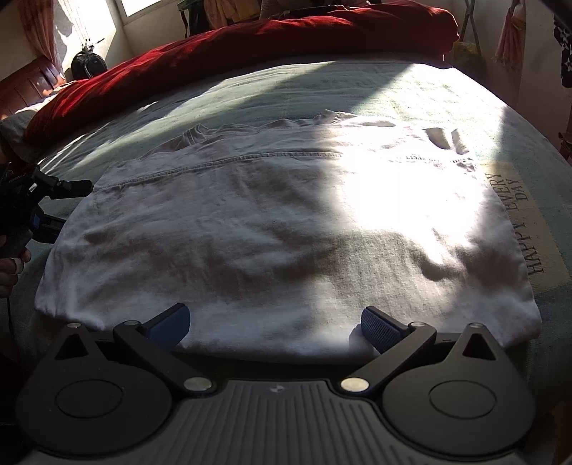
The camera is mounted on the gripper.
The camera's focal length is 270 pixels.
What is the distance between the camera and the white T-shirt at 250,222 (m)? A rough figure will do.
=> approximately 0.20 meters
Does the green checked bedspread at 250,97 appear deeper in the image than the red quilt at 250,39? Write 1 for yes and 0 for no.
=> 0
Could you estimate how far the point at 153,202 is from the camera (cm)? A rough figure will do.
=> approximately 24 centimeters
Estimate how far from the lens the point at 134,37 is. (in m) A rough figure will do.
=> approximately 1.69 meters
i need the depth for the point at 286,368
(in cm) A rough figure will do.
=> approximately 14 centimeters
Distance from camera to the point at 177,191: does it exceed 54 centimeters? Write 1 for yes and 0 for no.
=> 0
